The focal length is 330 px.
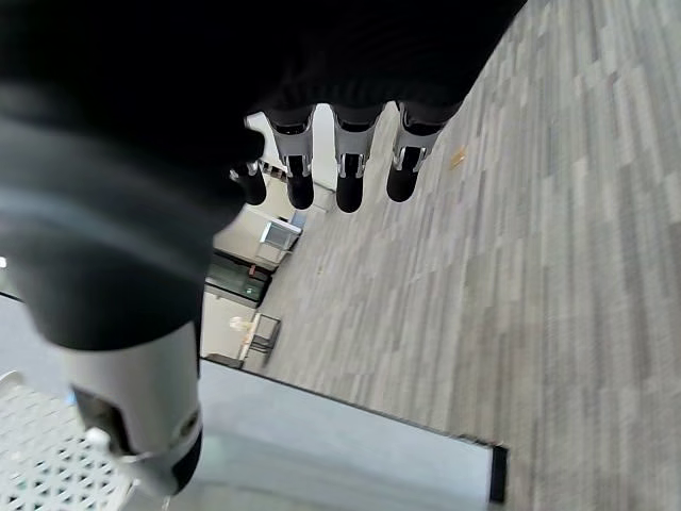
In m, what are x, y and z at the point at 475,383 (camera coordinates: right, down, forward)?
(0.446, 0.331, 0.993)

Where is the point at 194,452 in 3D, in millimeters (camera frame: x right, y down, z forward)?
(-41, 57, 106)

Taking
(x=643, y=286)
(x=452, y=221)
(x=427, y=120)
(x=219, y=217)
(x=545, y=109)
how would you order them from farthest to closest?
(x=452, y=221) > (x=545, y=109) > (x=643, y=286) > (x=427, y=120) > (x=219, y=217)

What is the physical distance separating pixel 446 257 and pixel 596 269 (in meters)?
0.61

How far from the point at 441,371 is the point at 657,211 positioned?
0.71 m

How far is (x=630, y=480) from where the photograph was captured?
1.910ft

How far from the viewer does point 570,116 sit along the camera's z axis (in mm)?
1042

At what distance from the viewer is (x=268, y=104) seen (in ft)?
0.21

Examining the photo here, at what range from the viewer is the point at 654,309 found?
25.57 inches

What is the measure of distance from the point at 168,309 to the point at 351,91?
6.1cm

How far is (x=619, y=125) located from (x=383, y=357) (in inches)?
45.13

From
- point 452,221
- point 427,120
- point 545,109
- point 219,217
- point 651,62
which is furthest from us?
point 452,221

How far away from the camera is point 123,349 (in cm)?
6.9

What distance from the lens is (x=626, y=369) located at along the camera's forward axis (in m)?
0.66

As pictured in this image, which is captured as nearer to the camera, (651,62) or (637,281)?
(637,281)

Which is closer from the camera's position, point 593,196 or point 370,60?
point 370,60

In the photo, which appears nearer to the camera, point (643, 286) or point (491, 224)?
point (643, 286)

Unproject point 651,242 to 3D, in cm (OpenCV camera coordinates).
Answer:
(68.9, -6.2, 70.0)

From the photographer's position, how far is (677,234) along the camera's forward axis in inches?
26.00

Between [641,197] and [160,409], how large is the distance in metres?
1.03

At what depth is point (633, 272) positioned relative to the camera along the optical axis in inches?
28.04

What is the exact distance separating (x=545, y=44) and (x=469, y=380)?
4.367 ft

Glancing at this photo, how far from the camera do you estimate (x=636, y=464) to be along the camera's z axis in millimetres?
583
